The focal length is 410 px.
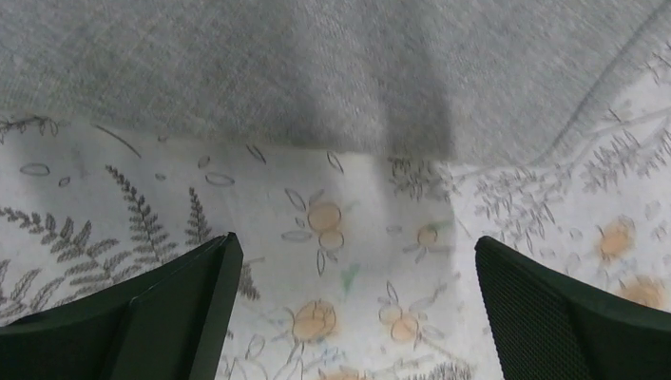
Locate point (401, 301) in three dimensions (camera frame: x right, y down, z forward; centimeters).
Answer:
(2.8, 4.7, 17.0)

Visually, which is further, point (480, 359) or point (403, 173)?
point (480, 359)

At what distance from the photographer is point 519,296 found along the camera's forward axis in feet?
0.34

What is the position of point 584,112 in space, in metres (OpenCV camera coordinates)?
(0.103, -0.032, 0.163)

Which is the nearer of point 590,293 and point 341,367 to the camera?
point 590,293

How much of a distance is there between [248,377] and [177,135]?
100mm

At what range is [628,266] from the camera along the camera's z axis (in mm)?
180

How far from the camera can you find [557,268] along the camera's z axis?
0.18m

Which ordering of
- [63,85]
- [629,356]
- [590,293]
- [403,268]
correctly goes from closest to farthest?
1. [629,356]
2. [590,293]
3. [63,85]
4. [403,268]

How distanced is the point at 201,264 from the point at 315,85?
7.3cm

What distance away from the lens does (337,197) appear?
15.7cm

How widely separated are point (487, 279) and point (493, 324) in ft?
0.05

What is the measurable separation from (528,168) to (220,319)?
0.13m

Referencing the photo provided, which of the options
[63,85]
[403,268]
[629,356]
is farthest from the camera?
[403,268]

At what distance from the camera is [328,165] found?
155 millimetres

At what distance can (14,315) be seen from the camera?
152 mm

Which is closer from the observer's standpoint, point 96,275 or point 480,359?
point 96,275

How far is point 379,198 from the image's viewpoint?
15.9 cm

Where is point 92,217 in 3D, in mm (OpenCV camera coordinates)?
(-85, 10, 148)

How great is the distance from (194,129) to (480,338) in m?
0.15

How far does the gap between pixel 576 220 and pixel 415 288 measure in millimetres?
77

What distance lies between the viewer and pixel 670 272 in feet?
0.60

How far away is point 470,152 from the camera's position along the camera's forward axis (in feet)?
0.53
